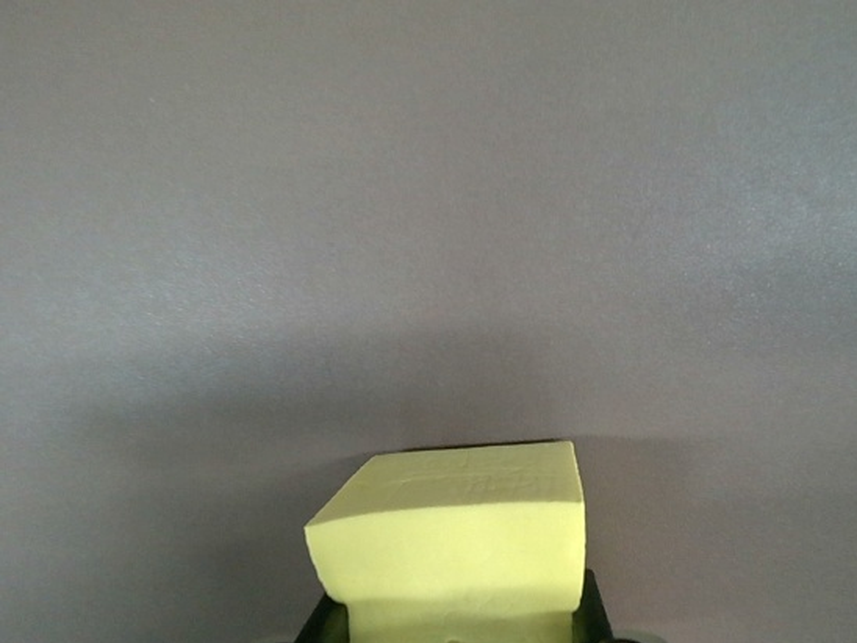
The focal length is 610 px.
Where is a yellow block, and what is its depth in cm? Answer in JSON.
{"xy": [449, 551], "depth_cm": 13.2}
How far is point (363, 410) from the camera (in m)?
0.20
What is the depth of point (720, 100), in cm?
17.8
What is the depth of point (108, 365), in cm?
20.8
